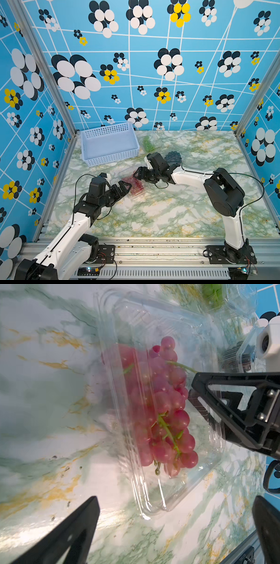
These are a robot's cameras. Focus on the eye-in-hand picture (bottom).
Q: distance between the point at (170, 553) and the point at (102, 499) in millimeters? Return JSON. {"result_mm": 153}
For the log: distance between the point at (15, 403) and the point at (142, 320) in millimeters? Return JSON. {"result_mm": 157}
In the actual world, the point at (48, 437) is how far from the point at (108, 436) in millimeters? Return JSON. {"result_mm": 51}
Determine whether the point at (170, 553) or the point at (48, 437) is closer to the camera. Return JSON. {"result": "point at (48, 437)"}
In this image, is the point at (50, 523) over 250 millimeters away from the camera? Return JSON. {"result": false}
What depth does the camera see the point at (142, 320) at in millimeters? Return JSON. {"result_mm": 198}
